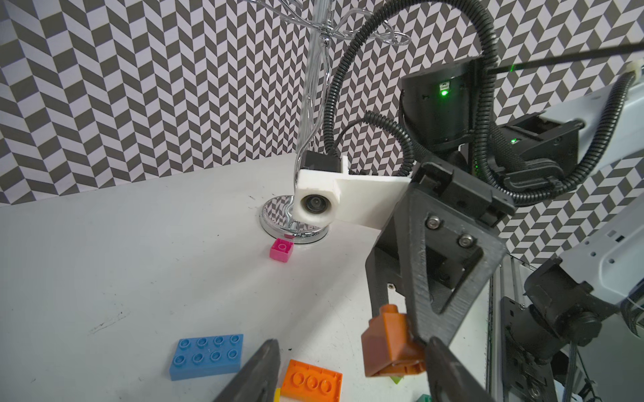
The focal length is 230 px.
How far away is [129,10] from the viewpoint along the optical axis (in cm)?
37.7

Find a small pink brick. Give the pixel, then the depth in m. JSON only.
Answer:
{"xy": [281, 249], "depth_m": 0.386}

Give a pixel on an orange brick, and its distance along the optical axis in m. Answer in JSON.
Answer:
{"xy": [311, 381], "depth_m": 0.254}

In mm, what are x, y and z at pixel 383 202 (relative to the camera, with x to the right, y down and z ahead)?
(30, -9, 163)

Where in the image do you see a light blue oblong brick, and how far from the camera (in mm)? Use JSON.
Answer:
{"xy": [206, 355], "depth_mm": 241}

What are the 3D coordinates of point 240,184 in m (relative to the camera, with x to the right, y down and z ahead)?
(-0.246, -0.072, 0.545)

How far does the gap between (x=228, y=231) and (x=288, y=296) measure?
0.550 feet

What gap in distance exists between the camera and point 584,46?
0.42 m

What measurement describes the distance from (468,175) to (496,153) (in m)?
0.07

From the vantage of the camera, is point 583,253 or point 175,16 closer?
point 583,253

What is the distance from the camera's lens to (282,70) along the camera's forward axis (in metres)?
0.67

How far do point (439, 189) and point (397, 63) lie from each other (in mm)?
611

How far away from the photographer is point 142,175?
1.571 feet

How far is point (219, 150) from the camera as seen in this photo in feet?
1.98

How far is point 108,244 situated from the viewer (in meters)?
0.33

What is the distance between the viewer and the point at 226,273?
342 millimetres

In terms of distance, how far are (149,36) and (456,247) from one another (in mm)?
593

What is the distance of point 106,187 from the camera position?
440mm

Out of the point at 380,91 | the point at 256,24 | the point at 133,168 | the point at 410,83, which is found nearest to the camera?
the point at 410,83

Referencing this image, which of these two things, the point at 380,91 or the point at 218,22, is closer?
the point at 218,22
